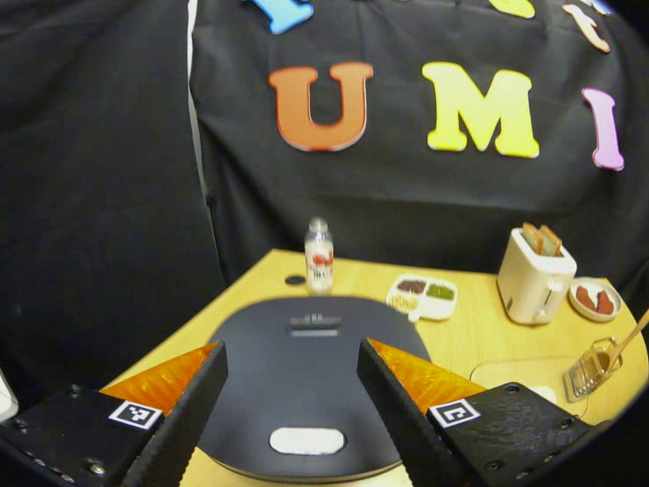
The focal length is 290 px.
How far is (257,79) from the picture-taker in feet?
2.32

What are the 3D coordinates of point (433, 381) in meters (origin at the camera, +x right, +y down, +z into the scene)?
(0.049, 0.069, 0.103)

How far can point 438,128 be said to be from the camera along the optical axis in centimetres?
63.6

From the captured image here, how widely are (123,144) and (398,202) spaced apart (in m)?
0.80

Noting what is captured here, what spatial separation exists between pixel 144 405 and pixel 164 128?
2.954 feet

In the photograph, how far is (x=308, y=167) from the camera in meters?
0.78

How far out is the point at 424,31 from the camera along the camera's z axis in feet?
1.74

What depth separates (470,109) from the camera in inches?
23.12

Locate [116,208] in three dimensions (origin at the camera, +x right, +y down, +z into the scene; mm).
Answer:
(-587, -103, 629)

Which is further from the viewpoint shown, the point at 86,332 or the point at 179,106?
the point at 179,106

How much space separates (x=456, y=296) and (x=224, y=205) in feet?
2.56

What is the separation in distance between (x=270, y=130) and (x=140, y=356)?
0.99m

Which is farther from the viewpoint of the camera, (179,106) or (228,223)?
(228,223)

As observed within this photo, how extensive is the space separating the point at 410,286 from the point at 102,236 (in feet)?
2.68

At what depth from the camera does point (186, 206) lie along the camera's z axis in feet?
2.82

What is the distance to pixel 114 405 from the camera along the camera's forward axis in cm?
6.0

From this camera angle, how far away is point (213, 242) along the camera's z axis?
1009mm

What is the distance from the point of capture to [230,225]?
36.77 inches

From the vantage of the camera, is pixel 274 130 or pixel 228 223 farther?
pixel 228 223

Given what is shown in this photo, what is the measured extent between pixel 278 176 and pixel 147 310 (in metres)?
0.67

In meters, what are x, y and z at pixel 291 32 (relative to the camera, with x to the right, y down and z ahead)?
(-0.082, -0.721, 0.612)

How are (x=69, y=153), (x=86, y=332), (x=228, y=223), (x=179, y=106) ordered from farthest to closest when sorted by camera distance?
(x=228, y=223), (x=179, y=106), (x=86, y=332), (x=69, y=153)

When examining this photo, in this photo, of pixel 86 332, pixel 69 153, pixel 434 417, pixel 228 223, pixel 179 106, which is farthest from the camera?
pixel 228 223
